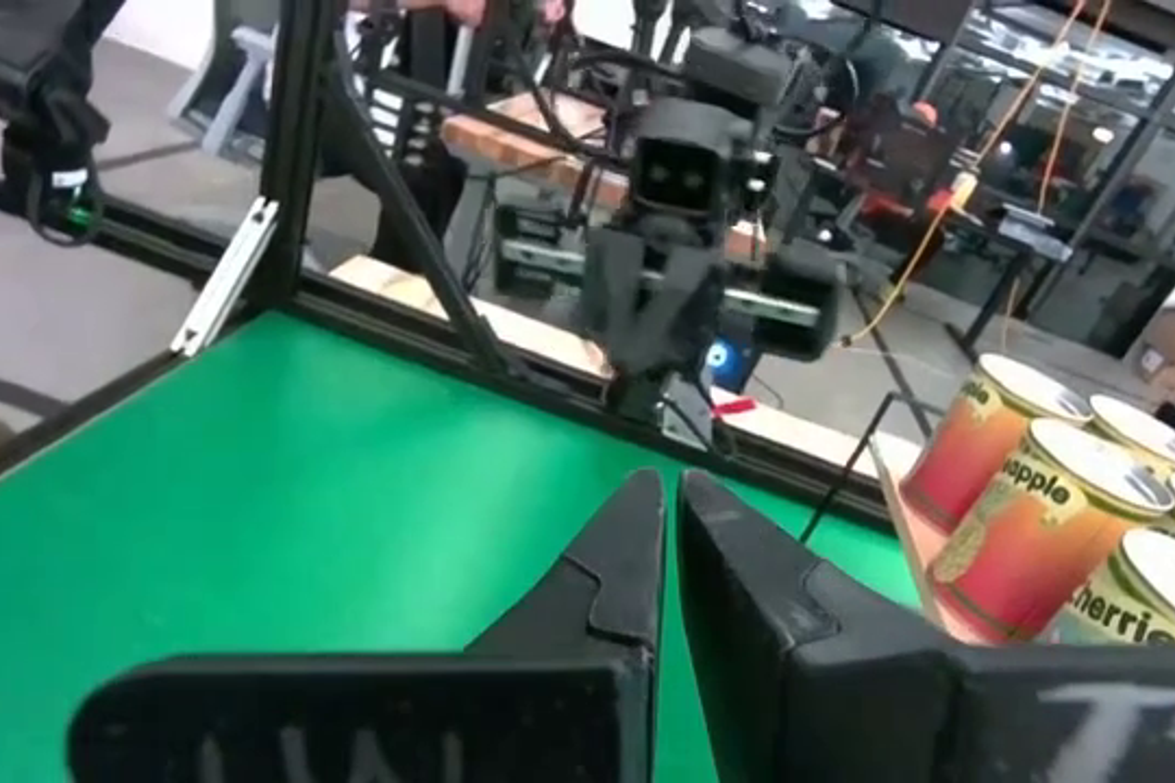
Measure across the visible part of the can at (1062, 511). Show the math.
True span ≈ 11.7 cm
Endpoints: (968, 624), (1117, 446)
Span in pixels = sqrt((1117 - 968)^2 + (624 - 446)^2) = 232 px
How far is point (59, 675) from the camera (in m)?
0.334
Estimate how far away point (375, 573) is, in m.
0.449
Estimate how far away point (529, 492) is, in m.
0.568
